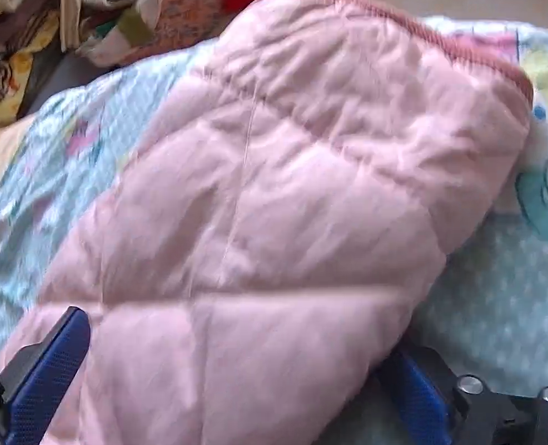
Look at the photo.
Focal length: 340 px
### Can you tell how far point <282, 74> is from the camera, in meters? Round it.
0.11 meters

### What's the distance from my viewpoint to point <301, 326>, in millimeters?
79 millimeters

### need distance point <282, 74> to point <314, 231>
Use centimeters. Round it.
6 centimeters

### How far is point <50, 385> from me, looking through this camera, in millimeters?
74 millimeters

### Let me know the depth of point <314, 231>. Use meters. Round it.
0.09 meters

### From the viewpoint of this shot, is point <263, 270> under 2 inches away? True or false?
False

